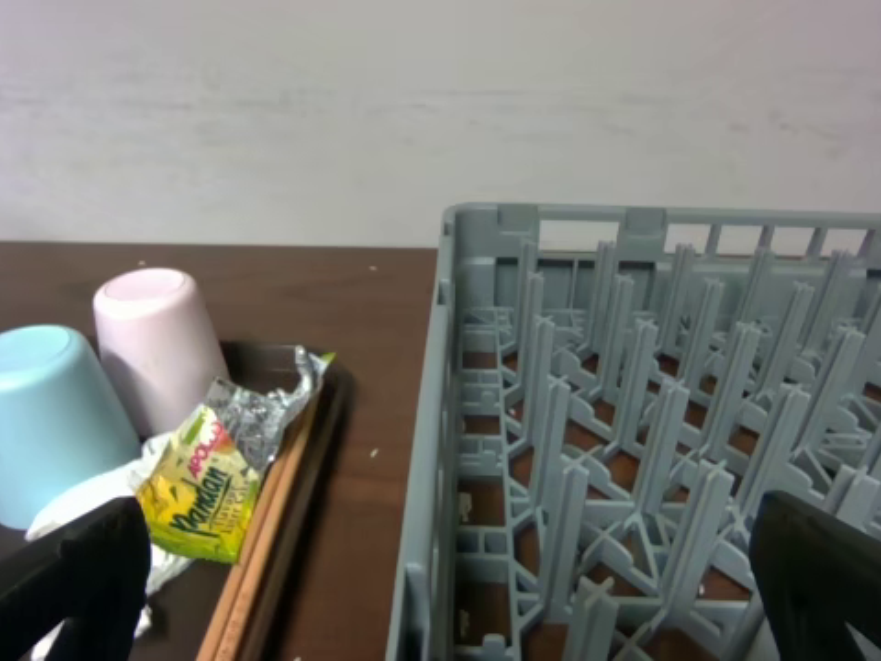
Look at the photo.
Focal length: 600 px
(1) Starting a slow downward pan at the top of the picture, which would a viewer see before the other: the pale cup located at (158,349) or the wrapper located at (208,494)?
Solution: The pale cup.
(2) To slide the upturned blue cup located at (33,423) away from the wrapper located at (208,494), which way do I push it, right or left, from the camera's view?
Solution: Left.
